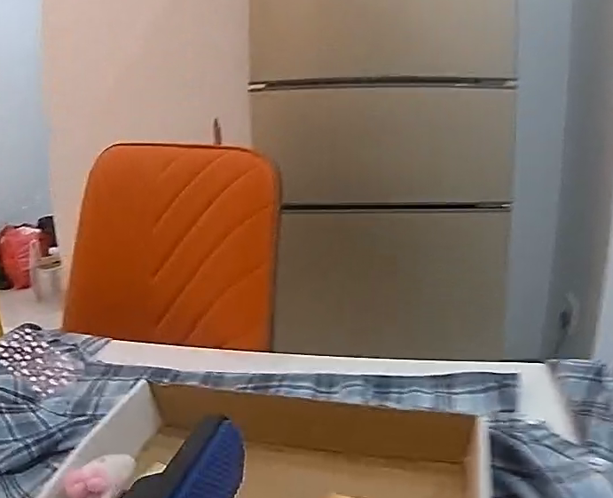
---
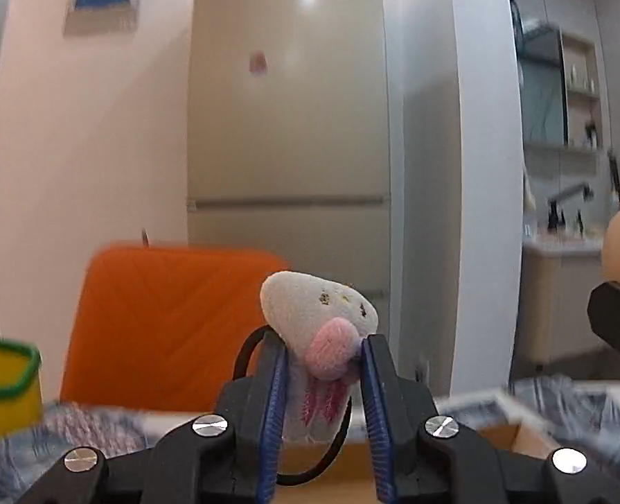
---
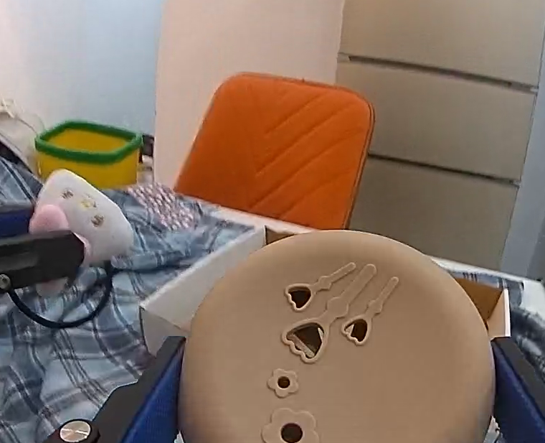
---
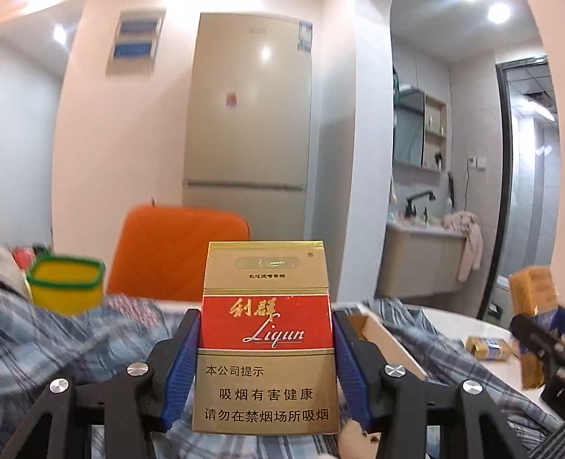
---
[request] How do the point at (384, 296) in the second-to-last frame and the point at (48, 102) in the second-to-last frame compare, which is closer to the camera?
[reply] The point at (384, 296) in the second-to-last frame.
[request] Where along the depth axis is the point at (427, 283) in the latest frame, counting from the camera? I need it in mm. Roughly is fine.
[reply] Approximately 1576 mm.
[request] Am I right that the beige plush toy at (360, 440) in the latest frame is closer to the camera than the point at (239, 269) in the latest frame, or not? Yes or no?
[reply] No.
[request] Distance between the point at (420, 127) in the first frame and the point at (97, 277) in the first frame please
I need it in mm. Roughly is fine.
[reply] Approximately 645 mm.
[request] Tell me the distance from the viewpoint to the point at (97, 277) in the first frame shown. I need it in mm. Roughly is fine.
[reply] Approximately 680 mm.
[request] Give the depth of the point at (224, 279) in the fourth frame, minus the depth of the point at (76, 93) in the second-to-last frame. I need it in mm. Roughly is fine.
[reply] -2724 mm.
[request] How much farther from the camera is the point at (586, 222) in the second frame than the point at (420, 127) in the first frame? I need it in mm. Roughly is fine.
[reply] 735 mm.
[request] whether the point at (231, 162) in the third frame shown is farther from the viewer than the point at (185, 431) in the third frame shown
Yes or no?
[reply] Yes.
